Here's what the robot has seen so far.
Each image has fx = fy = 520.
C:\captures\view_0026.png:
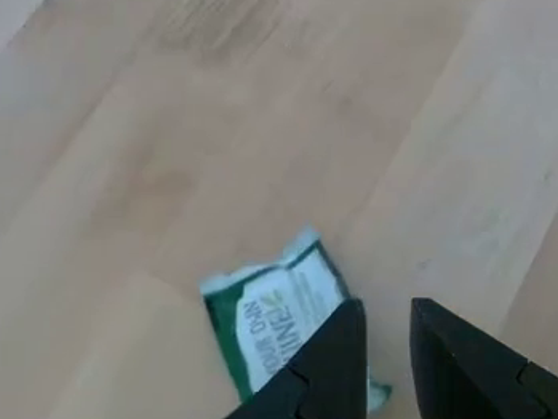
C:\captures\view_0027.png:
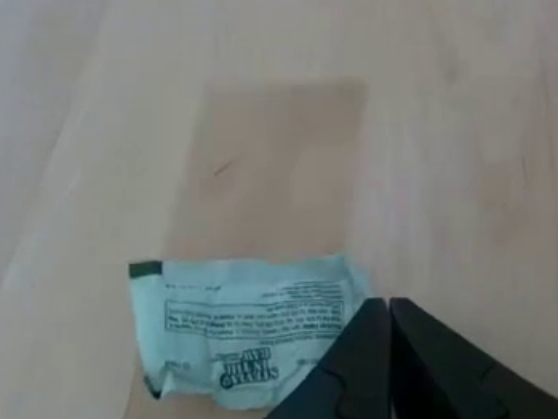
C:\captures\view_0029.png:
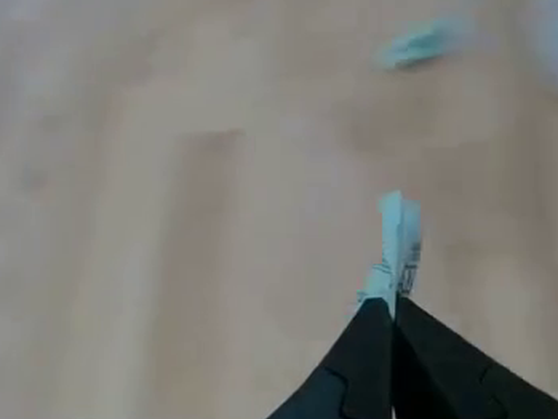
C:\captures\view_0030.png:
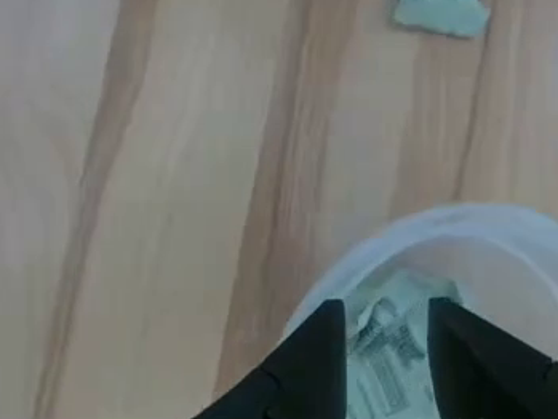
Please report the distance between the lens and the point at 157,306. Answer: From the viewpoint of this photo, the point at 157,306 is 0.151 metres away.
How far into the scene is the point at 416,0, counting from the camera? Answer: The distance from the camera to the point at 416,0 is 0.170 metres.
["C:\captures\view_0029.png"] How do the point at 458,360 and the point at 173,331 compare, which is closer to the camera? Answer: Of the point at 173,331 and the point at 458,360, the one nearer the lens is the point at 458,360.
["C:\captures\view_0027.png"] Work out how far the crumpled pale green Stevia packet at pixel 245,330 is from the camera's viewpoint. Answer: The range from the camera to the crumpled pale green Stevia packet at pixel 245,330 is 0.104 metres.
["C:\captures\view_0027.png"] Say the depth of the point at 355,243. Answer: The photo places the point at 355,243 at a depth of 0.111 metres.
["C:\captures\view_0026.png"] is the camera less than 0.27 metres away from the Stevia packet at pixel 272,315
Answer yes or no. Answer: Yes.
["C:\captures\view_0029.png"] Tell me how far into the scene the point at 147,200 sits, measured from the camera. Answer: From the lens, the point at 147,200 is about 0.360 metres away.
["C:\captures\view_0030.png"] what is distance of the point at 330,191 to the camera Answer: As far as I can tell, the point at 330,191 is 0.164 metres from the camera.
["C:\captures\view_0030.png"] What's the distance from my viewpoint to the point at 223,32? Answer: The point at 223,32 sits 0.157 metres from the camera.
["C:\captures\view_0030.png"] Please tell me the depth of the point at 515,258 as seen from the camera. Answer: The distance from the camera to the point at 515,258 is 0.181 metres.
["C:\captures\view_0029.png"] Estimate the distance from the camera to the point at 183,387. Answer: The point at 183,387 is at a depth of 0.297 metres.
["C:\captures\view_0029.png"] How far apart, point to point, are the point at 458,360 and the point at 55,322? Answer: A string stretched from the point at 458,360 to the point at 55,322 would measure 0.310 metres.
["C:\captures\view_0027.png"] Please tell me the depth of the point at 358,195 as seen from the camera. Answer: The camera sees the point at 358,195 at a depth of 0.116 metres.
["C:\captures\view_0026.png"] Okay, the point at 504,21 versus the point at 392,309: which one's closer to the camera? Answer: Between the point at 504,21 and the point at 392,309, the one more in the foreground is the point at 392,309.
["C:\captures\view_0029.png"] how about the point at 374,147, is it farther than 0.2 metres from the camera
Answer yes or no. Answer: Yes.
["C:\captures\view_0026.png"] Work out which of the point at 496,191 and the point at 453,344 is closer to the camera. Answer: Looking at the point at 496,191 and the point at 453,344, the camera sits closer to the point at 453,344.
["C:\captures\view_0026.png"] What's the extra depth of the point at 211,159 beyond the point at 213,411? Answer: The offset in depth of the point at 211,159 relative to the point at 213,411 is 0.026 metres.
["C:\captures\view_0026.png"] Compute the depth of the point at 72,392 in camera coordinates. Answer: The point at 72,392 appears at a camera distance of 0.144 metres.
